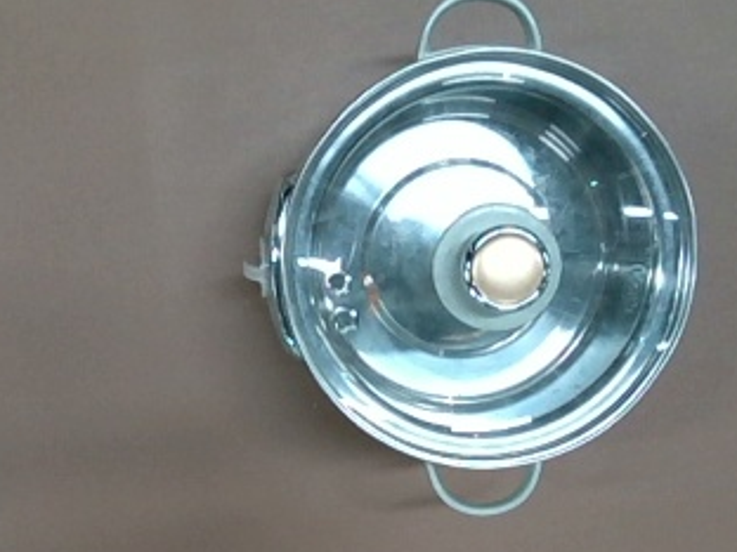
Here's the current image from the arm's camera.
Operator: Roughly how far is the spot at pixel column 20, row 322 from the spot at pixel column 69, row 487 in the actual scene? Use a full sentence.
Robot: A string stretched from the spot at pixel column 20, row 322 to the spot at pixel column 69, row 487 would measure 12.7 cm.
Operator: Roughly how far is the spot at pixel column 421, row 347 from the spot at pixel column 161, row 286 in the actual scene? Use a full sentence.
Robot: A string stretched from the spot at pixel column 421, row 347 to the spot at pixel column 161, row 286 would measure 19.2 cm.
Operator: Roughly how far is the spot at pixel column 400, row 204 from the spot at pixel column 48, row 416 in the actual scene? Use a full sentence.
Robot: A string stretched from the spot at pixel column 400, row 204 to the spot at pixel column 48, row 416 would measure 29.7 cm.
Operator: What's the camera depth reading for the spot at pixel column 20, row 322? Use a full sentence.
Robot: Looking through the camera, the spot at pixel column 20, row 322 is about 64.7 cm away.
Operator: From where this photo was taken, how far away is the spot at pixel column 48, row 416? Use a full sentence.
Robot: The spot at pixel column 48, row 416 lies at roughly 65.1 cm from the camera.
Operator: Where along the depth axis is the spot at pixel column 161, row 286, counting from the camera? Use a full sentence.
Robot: The camera is separated from the spot at pixel column 161, row 286 by 65.3 cm.
